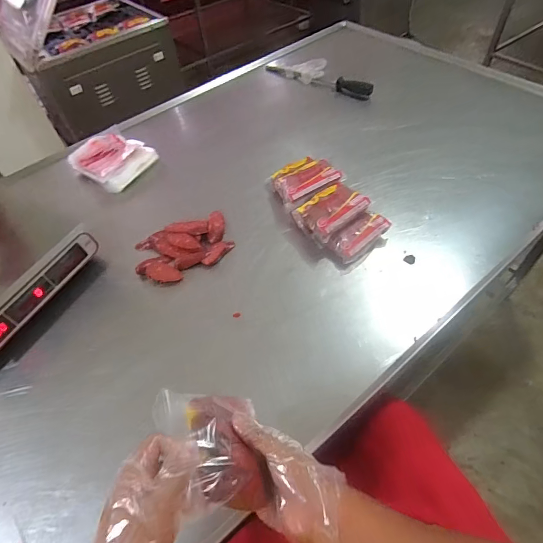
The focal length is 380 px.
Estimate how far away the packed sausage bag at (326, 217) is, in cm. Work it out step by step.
Opposite edges: (305, 233), (356, 191)
Physical size across the view ≈ 14.4 cm
Apparent size = √((356 − 305)² + (233 − 191)²) = 66 px
Depth = focal length × physical size / apparent size = 380 × 14.4 / 66 = 82.9 cm
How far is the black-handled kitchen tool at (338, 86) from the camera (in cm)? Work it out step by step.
Opposite edges: (265, 67), (372, 93)
Physical size across the view ≈ 36.2 cm
Apparent size = √((372 − 265)² + (93 − 67)²) = 110 px
Depth = focal length × physical size / apparent size = 380 × 36.2 / 110 = 125.1 cm
